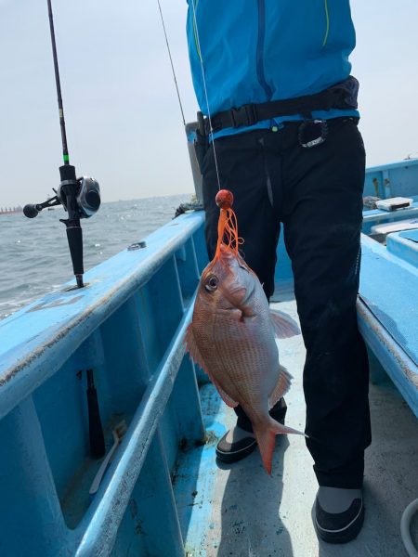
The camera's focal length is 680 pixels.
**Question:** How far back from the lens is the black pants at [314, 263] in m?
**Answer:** 1.7 m.

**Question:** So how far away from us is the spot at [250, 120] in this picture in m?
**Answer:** Roughly 1.7 m.

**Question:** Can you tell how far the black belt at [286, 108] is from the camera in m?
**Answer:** Approximately 1.7 m.

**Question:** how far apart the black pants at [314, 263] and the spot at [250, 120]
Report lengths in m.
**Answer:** I'd say 0.4 m.

